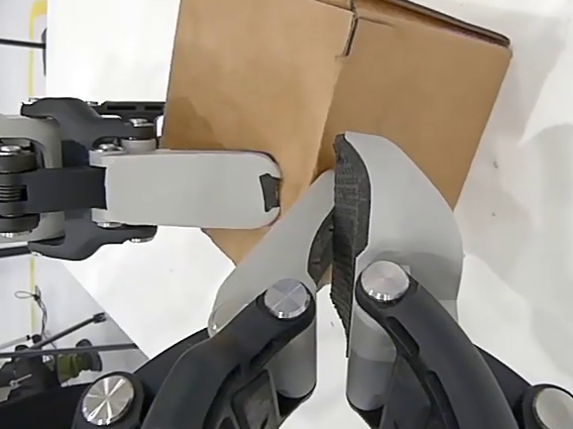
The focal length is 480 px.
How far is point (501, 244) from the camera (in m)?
0.164
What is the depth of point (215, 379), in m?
0.071
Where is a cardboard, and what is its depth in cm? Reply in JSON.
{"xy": [282, 62], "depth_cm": 12.8}
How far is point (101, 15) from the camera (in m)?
0.413
